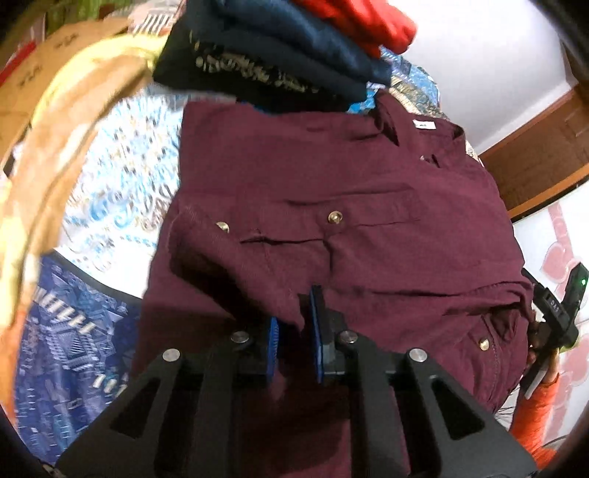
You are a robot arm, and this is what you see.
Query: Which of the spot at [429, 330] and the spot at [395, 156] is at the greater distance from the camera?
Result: The spot at [395, 156]
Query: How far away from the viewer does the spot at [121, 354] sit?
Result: 10.8 cm
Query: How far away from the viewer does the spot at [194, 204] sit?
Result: 15.1 cm
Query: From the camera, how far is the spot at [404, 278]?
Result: 15.1 cm
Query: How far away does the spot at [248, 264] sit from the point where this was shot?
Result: 10.4 cm
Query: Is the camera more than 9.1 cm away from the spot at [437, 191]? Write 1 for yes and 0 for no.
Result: 1
